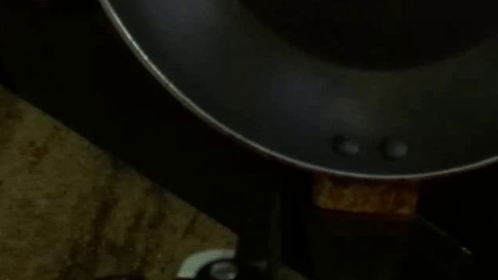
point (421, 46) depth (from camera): 217 mm
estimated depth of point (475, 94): 209 mm
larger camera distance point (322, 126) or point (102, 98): point (102, 98)
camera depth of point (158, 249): 327 mm
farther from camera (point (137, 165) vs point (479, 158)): point (137, 165)
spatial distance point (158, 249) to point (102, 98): 91 mm
